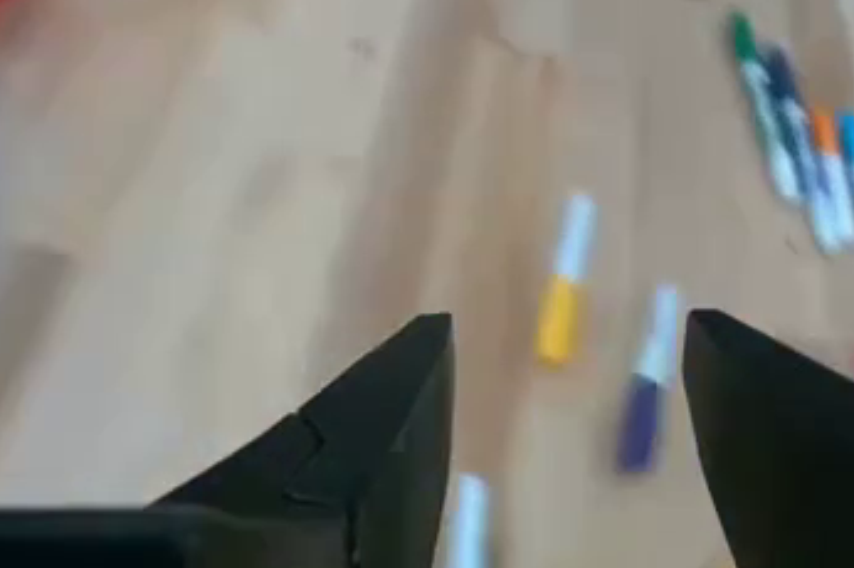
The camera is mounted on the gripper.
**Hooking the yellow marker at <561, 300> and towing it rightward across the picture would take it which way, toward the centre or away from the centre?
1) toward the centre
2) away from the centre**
2)

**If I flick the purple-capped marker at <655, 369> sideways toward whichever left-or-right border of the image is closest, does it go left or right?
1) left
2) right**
2)

